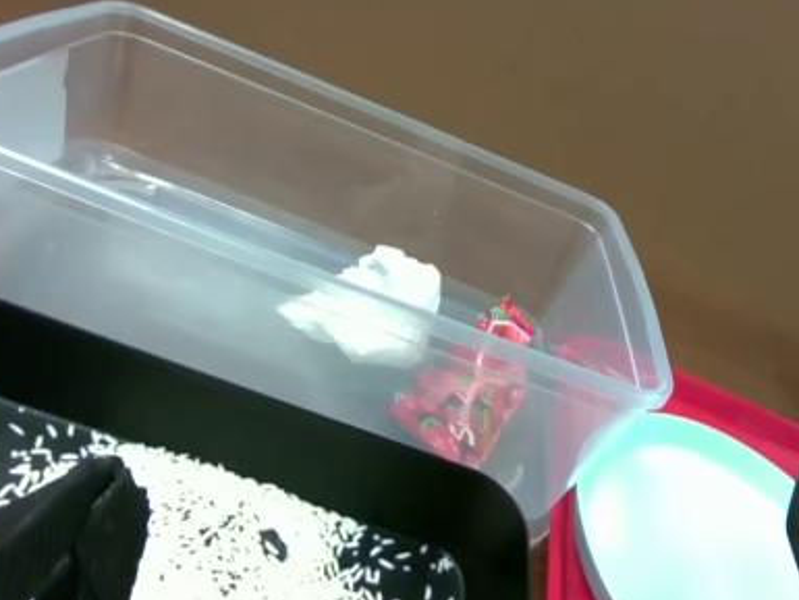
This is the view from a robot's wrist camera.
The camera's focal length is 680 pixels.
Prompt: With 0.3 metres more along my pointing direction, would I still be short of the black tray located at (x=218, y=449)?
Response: no

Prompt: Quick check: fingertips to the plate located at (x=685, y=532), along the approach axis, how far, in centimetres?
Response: 18.3 centimetres

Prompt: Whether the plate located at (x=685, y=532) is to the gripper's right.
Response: yes

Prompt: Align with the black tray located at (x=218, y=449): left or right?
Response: left

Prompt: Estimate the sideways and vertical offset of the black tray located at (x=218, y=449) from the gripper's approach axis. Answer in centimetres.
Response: left 10.1 centimetres, then down 11.9 centimetres

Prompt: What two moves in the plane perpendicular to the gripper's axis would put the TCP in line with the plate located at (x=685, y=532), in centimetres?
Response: right 11.5 centimetres, then down 21.7 centimetres

